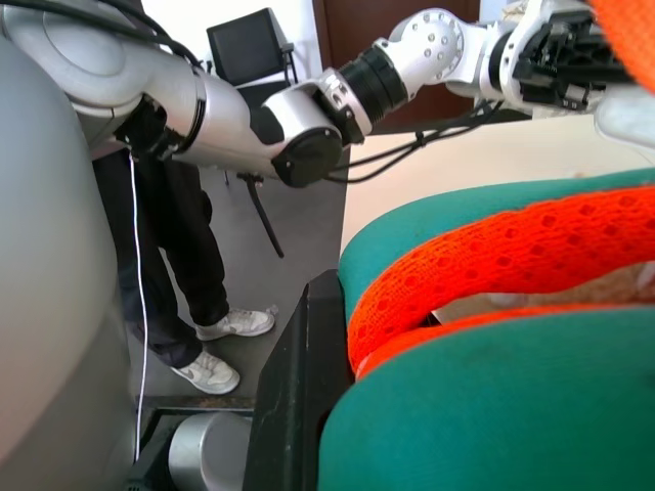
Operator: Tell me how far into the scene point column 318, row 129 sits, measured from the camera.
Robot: Around 12.3in
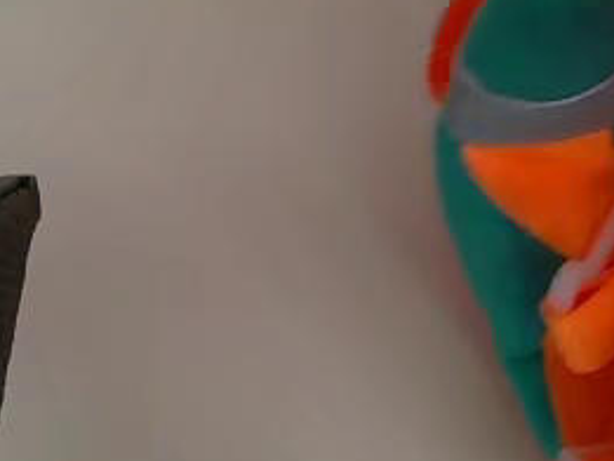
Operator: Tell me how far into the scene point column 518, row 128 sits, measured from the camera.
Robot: Around 5.6in
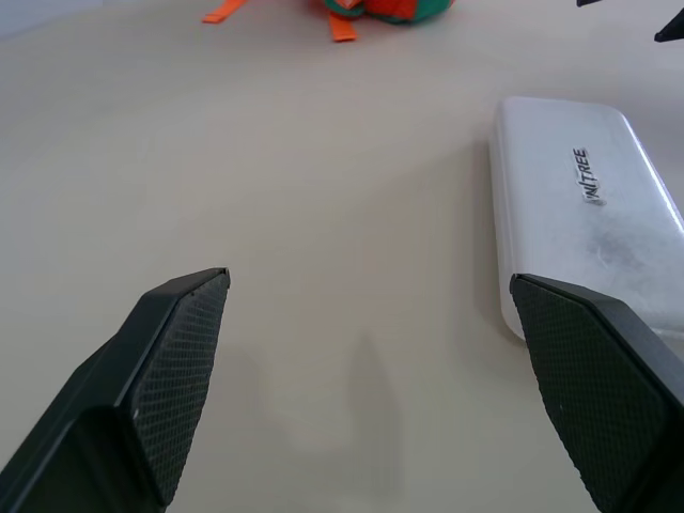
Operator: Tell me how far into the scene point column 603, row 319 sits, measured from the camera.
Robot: Around 2.7in
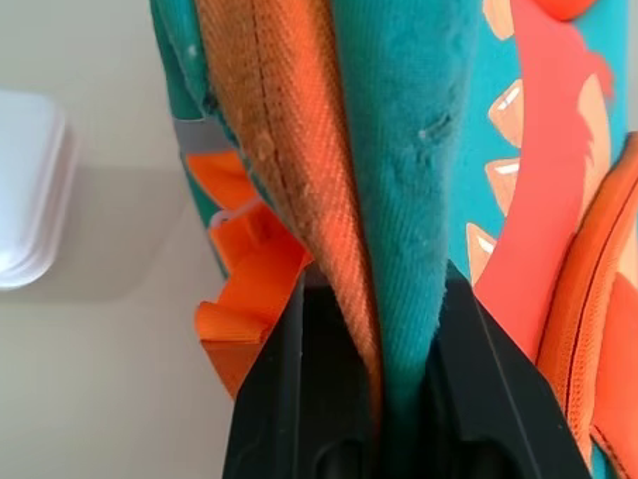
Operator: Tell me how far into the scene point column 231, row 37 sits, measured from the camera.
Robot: Around 2.5in
